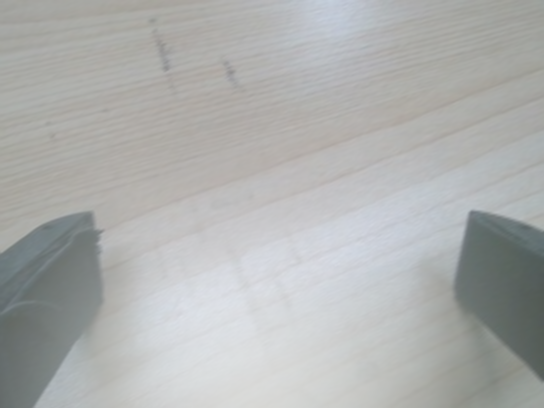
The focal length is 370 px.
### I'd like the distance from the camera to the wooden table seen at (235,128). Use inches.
4.8 inches

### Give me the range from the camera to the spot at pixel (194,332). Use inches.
3.6 inches

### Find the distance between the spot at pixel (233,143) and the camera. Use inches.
4.7 inches

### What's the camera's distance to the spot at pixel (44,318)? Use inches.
2.5 inches

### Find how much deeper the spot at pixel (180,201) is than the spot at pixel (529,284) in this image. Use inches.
1.5 inches

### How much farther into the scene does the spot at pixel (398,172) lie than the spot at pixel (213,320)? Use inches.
1.0 inches

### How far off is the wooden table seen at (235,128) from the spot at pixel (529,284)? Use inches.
3.4 inches

